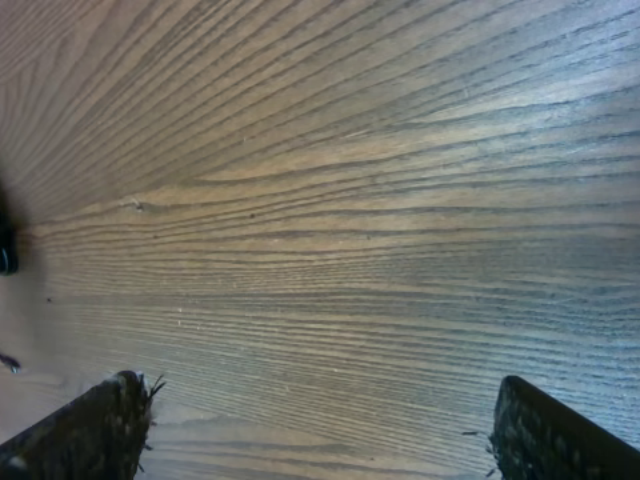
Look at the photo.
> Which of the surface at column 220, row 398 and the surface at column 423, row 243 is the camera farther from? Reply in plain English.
Given the surface at column 220, row 398 and the surface at column 423, row 243, the farther one from the lens is the surface at column 220, row 398.
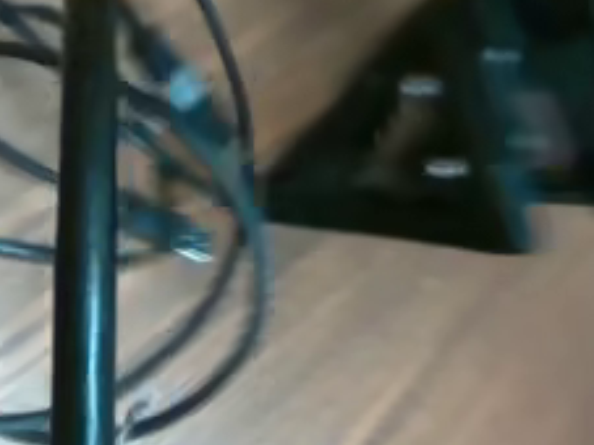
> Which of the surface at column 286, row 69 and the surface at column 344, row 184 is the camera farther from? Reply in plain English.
Given the surface at column 286, row 69 and the surface at column 344, row 184, the farther one from the lens is the surface at column 286, row 69.
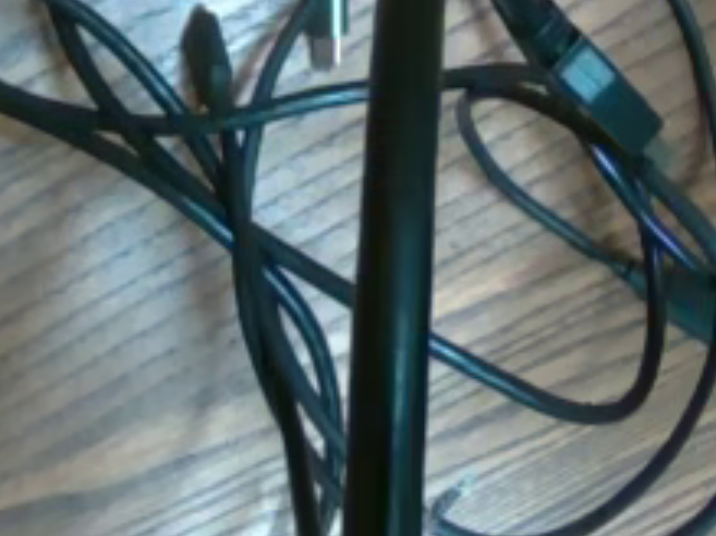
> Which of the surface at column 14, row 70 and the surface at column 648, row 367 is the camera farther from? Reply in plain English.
Given the surface at column 14, row 70 and the surface at column 648, row 367, the farther one from the lens is the surface at column 648, row 367.
